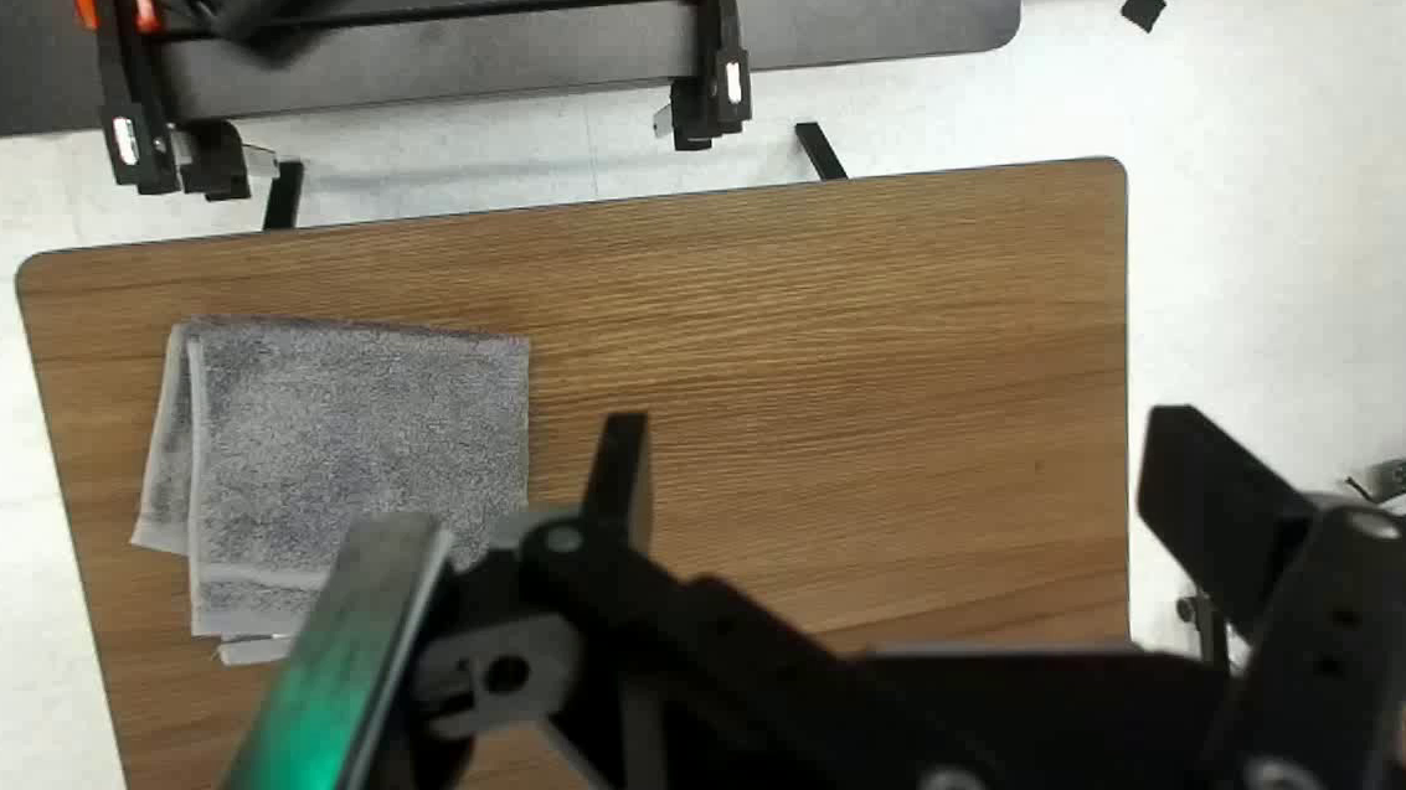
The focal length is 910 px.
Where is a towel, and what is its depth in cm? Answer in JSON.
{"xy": [335, 422], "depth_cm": 46.4}
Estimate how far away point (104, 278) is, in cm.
45.3
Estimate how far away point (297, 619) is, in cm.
47.6
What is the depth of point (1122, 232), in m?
0.55
